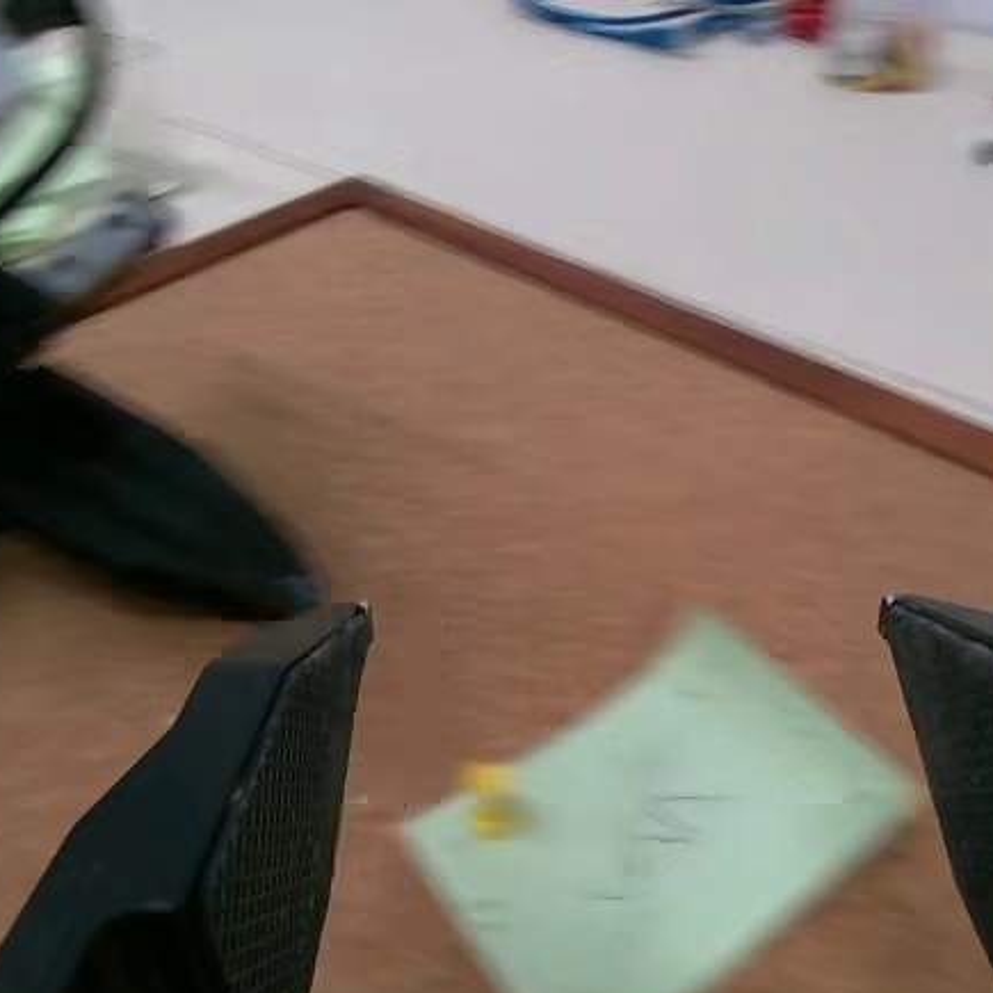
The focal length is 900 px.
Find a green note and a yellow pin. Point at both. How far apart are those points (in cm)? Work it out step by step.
Green note: pixel (665, 825), depth ≈ 15.9 cm
Yellow pin: pixel (489, 795), depth ≈ 16.1 cm
Offset in the image plane ≈ 3.2 cm
Depth offset = 16.1 - 15.9 = 0.2 cm
Total distance = √(offset in the image plane² + depth offset²) = √(3.2² + 0.2²) = 3.2 cm
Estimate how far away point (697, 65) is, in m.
0.51
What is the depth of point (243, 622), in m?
0.20
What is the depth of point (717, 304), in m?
0.31
